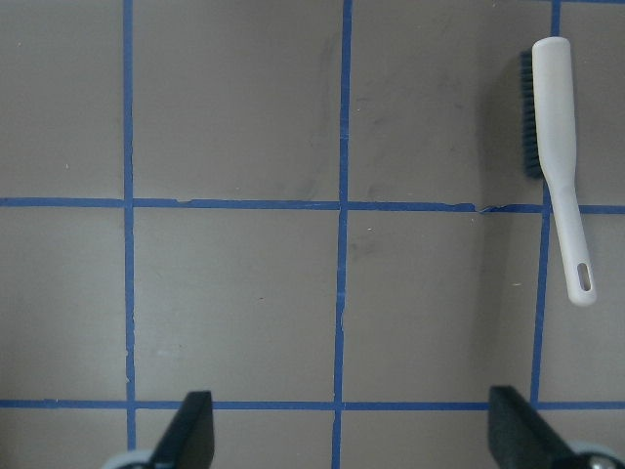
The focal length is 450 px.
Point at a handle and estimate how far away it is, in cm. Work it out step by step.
Position in the image: (576, 259)
Edges: (563, 187), (584, 305)
Size in the image = √((584 − 563)² + (305 − 187)²) = 120 px
Real size ≈ 12.2 cm
Depth = focal length × real size / size in the image = 450 × 12.2 / 120 = 45.8 cm
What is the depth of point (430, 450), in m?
0.552
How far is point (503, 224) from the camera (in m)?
0.531
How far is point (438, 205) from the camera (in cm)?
52.7
